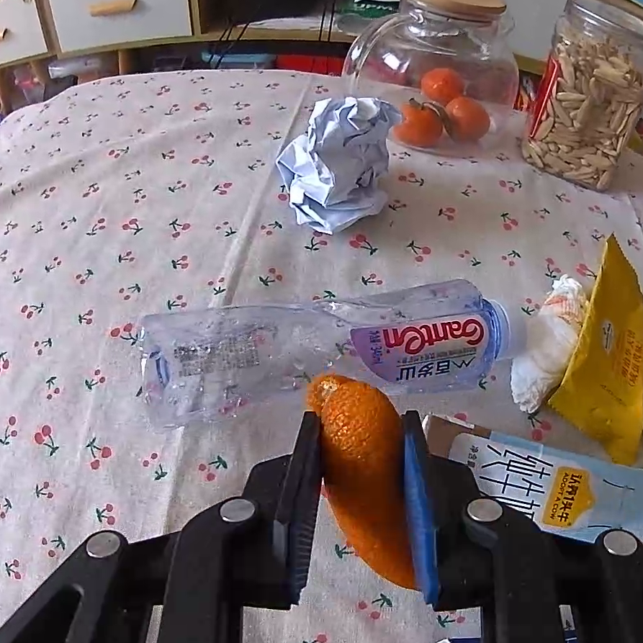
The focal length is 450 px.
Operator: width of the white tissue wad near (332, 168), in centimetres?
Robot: Around 7.1 cm
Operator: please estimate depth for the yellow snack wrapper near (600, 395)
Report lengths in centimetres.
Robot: Around 20.5 cm
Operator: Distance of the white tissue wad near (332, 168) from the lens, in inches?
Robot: Around 9.5 in
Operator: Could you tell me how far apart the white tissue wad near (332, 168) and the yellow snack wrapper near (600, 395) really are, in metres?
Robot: Around 0.192 m
